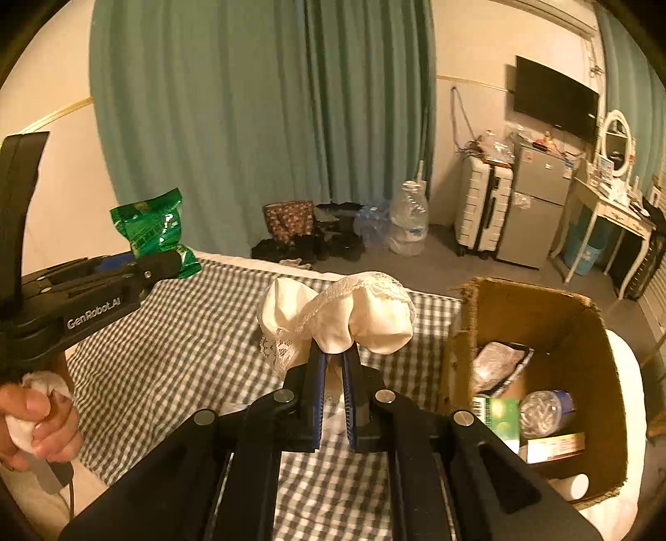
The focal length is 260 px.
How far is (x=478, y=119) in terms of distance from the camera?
4.174 ft

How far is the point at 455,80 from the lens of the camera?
1175 millimetres

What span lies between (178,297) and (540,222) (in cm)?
180.4

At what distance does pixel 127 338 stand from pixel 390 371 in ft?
1.680

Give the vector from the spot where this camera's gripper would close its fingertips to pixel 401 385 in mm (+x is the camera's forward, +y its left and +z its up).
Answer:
(205, -97, -115)

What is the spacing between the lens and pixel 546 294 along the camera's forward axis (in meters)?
0.244

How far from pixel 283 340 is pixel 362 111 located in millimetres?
1908

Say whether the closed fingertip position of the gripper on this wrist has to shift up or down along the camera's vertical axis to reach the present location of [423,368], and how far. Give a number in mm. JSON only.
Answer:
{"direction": "down", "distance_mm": 96}

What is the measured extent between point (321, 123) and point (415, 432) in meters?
1.999

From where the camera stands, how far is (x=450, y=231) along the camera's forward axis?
1.808 meters

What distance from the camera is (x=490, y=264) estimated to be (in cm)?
148.4

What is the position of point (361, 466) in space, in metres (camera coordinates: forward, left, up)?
(0.254, -0.036, -0.232)

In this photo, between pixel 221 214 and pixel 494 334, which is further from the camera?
pixel 221 214

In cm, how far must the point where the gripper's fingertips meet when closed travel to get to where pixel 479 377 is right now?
27.3

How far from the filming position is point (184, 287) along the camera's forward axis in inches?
20.08

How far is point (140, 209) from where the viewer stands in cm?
16.2

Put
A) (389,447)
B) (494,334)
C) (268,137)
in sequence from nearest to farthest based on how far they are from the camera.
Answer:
1. (389,447)
2. (494,334)
3. (268,137)

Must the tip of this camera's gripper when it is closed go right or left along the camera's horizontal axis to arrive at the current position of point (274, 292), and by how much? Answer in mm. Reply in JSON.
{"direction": "left", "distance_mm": 33}

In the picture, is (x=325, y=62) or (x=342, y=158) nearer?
(x=325, y=62)

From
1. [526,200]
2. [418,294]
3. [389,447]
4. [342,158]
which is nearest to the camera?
[389,447]

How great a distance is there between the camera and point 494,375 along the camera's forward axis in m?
0.285

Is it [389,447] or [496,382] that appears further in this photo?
[496,382]

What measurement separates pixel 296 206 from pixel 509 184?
138.5cm

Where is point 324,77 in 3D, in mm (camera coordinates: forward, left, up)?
(1398, 56, 1424)

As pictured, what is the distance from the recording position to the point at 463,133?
1.384 m

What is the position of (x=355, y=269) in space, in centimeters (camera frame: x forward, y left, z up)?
(150.4, -13.4, 5.8)

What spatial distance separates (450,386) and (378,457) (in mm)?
131
